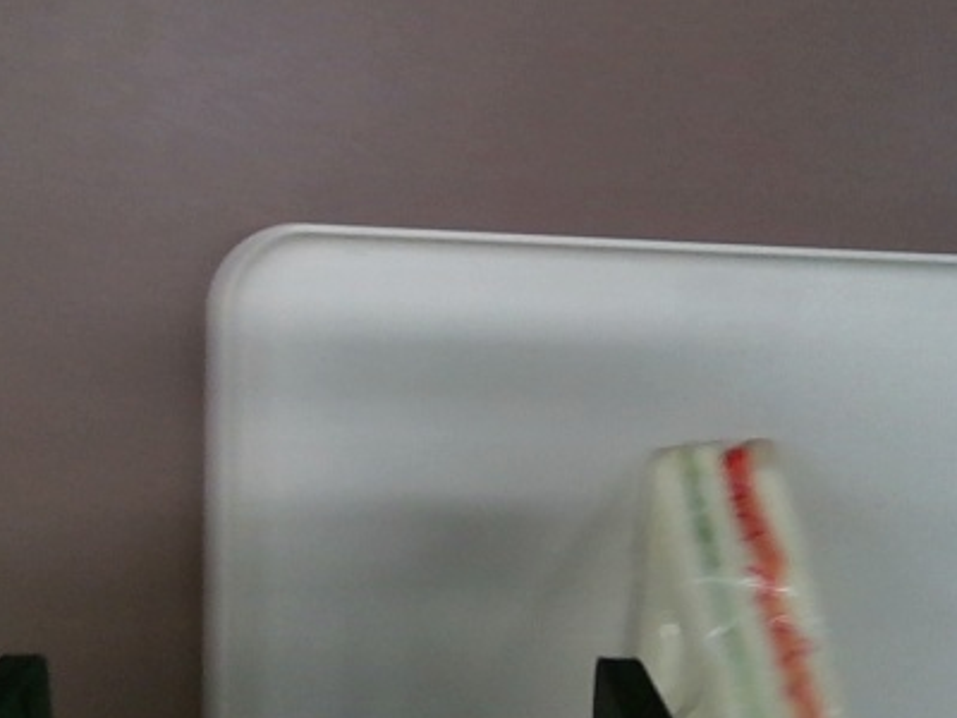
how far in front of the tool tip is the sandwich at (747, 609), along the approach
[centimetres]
15.7 centimetres.

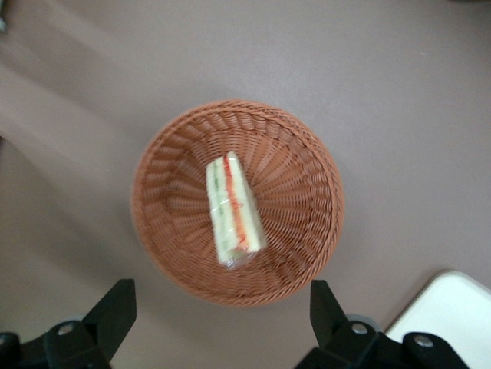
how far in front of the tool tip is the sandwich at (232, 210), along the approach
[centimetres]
20.7 centimetres.

